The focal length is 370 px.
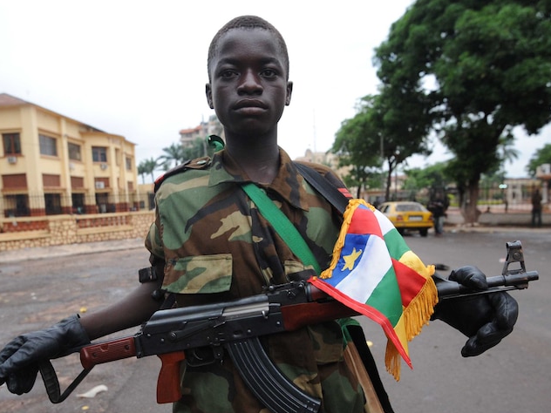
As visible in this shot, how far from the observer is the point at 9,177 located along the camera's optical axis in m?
22.1

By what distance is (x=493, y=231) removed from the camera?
14.0 m

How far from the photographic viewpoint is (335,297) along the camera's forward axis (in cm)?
99

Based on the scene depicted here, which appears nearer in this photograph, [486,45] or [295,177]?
[295,177]

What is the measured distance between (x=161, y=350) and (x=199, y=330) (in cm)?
15

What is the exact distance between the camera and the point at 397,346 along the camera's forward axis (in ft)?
3.35

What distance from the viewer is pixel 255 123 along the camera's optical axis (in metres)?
1.09

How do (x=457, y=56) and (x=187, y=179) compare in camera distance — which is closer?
(x=187, y=179)

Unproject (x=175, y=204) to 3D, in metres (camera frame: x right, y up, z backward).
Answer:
(-0.31, 0.01, -1.11)

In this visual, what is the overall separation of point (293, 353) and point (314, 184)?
531 millimetres

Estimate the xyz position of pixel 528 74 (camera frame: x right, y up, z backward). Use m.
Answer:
(7.17, 3.74, -10.73)

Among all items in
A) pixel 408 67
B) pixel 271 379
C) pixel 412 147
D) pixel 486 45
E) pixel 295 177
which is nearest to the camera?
pixel 271 379

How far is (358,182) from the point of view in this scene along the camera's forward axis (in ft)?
91.9

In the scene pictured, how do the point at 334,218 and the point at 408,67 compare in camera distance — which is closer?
the point at 334,218

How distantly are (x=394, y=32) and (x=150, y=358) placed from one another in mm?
15623

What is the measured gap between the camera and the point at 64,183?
81.1ft

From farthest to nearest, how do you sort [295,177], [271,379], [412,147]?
[412,147] → [295,177] → [271,379]

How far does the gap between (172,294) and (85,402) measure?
7.32 ft

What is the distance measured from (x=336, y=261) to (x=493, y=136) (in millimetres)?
15694

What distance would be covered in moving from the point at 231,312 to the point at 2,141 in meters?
27.0

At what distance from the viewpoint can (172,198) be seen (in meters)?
1.13

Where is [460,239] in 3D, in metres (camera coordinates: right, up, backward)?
(5.78, -1.03, -11.73)

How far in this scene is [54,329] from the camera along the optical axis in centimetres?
115
